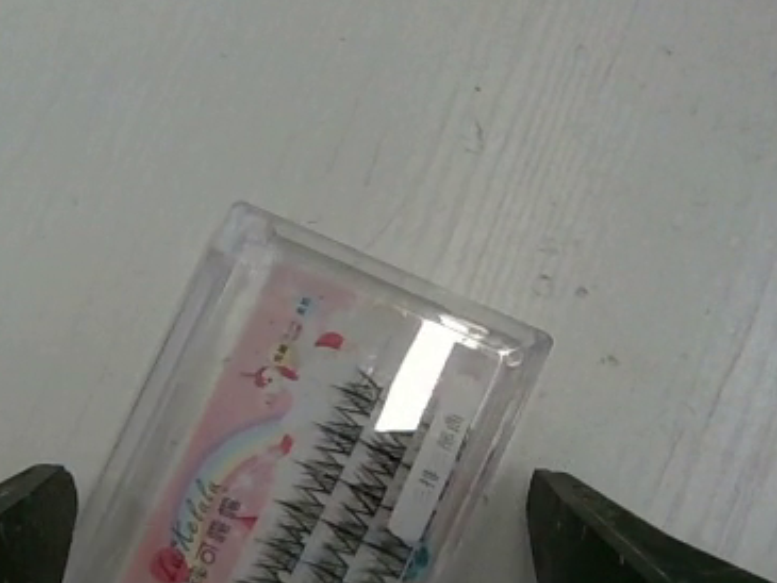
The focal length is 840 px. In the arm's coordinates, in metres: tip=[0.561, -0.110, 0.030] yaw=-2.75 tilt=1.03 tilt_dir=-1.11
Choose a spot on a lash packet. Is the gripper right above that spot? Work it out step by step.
Lash packet: at (311, 443)
Spot straight below the gripper: (303, 492)
Offset right in the picture ≈ 0.001 m
Offset up in the picture ≈ 0.009 m
Picture right, in the arm's axes = (cos(yaw), sin(yaw)) = (cos(-2.75), sin(-2.75)) = (-0.924, -0.382)
Picture up, in the arm's axes = (-sin(yaw), cos(yaw)) = (0.382, -0.924)
Move = offset right × picture right + offset up × picture up = 0.001 × (-0.924, -0.382) + 0.009 × (0.382, -0.924) = (0.003, -0.009) m
Target = tip + move = (0.561, -0.110) + (0.003, -0.009) = (0.564, -0.119) m
Distance to move = √(0.003² + (-0.009)²) = 0.009 m
Lined up (within 0.02 m)? 0.009 < 0.02, so yes
